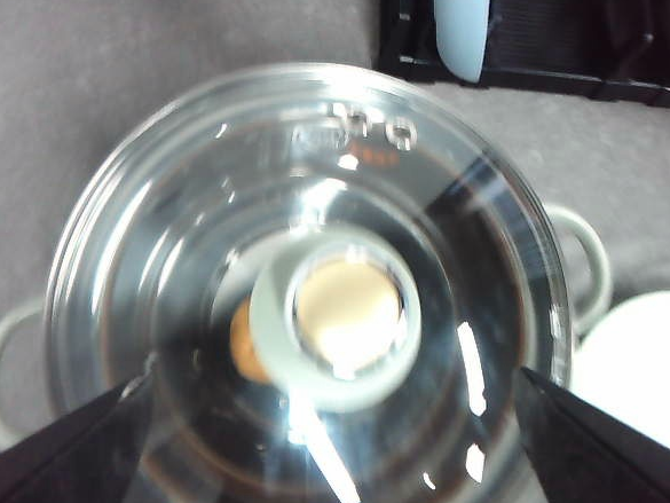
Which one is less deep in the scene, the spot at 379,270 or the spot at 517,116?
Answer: the spot at 379,270
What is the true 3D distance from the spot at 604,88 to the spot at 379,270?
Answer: roughly 35.1cm
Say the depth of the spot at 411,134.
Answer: roughly 26.5cm
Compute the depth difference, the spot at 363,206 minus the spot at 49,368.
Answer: roughly 12.1cm
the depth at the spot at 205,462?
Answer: roughly 30.3cm
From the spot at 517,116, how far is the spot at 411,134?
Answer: roughly 21.2cm
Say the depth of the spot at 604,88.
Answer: roughly 43.5cm
